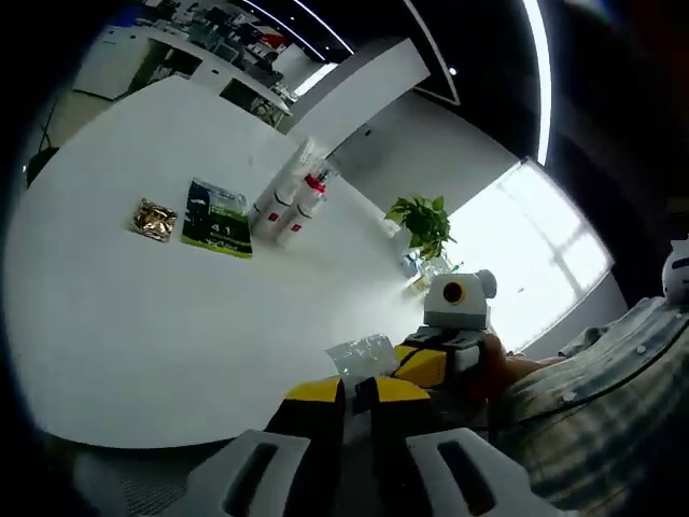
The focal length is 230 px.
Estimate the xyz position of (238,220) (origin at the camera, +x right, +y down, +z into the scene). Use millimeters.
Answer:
(-195, -86, 339)

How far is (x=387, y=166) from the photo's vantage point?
9.713 feet

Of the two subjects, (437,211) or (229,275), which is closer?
(229,275)

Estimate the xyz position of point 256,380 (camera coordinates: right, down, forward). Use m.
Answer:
(-0.106, 0.118, 0.210)

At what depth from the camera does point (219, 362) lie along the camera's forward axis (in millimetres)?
189

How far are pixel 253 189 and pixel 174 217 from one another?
23.7 centimetres

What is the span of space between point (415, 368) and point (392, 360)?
19 millimetres

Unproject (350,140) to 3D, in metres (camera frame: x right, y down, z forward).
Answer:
(-0.075, -2.192, 3.351)

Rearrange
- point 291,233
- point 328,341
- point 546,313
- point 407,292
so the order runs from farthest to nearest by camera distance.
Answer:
point 546,313, point 407,292, point 291,233, point 328,341

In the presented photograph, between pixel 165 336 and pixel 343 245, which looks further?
pixel 343 245

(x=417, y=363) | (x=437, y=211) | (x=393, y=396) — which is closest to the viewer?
(x=393, y=396)

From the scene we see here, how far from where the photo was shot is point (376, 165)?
10.025 feet

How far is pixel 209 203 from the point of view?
11.93 inches

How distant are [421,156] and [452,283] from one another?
10.004 ft

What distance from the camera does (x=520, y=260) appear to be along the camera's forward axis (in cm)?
199.7

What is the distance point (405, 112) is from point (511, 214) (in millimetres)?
2295

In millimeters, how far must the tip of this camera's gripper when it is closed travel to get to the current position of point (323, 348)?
220

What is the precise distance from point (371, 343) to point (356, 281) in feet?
1.422

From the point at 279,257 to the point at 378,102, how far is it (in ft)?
9.530

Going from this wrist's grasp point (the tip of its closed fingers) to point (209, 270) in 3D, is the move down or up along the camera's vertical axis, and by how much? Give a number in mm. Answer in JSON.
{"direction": "up", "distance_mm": 52}

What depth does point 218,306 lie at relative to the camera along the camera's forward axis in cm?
22.9

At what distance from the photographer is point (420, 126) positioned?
2.769 m

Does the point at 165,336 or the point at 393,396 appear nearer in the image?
the point at 393,396

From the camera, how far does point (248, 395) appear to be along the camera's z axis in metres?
0.190

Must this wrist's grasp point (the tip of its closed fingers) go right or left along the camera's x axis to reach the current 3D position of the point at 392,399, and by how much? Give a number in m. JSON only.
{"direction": "right", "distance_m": 0.018}

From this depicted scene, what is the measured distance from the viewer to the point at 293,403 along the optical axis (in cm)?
7.9

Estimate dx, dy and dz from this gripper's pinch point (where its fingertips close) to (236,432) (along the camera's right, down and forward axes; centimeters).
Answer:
(-10.8, 10.0, 2.7)
